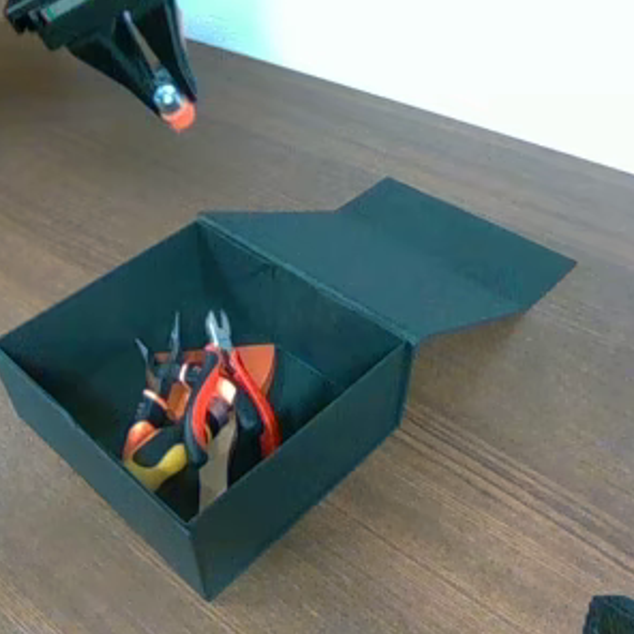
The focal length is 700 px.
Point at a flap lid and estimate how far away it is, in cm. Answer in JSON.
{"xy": [435, 270], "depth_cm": 57.4}
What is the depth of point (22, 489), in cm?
46.4
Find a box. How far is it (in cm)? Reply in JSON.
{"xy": [341, 283], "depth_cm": 47.0}
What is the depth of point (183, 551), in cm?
37.3
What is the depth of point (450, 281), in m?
0.561
